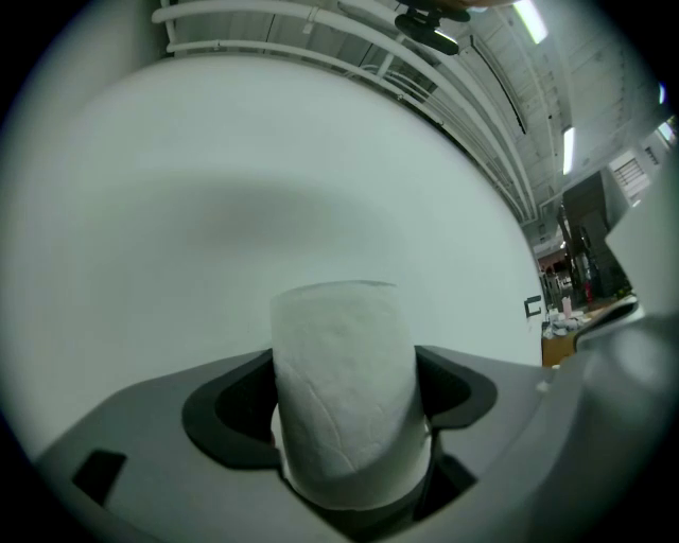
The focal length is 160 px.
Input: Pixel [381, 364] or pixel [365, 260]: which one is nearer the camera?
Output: Pixel [381, 364] sits closer.
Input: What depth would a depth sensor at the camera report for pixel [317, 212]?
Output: Pixel [317, 212] sits about 168mm away.
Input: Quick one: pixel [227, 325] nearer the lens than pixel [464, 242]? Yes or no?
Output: yes
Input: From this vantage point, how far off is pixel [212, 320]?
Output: I'd estimate 99mm.
